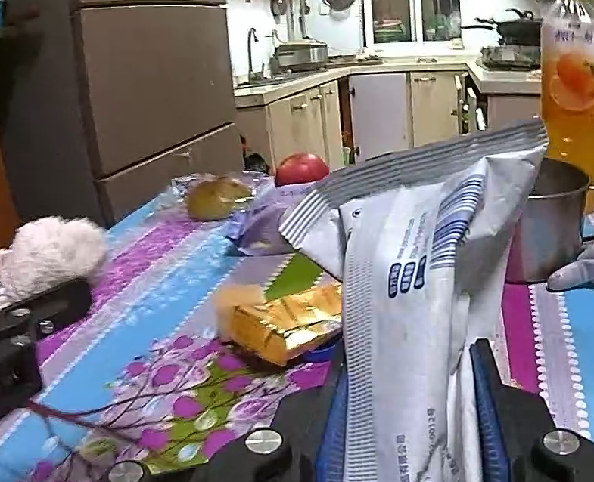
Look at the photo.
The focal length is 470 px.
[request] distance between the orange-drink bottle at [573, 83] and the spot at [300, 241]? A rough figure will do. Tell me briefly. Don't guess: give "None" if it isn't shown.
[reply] approx 46 centimeters
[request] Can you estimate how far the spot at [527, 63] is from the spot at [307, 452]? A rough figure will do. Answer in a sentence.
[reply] My estimate is 213 centimeters.
